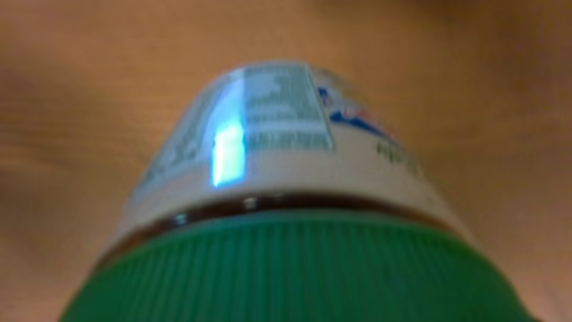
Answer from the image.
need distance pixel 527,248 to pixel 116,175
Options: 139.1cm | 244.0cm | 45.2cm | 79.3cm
45.2cm
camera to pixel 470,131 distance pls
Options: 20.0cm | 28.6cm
28.6cm
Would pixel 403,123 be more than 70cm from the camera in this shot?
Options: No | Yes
No
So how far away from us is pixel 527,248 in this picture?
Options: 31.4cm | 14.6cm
31.4cm
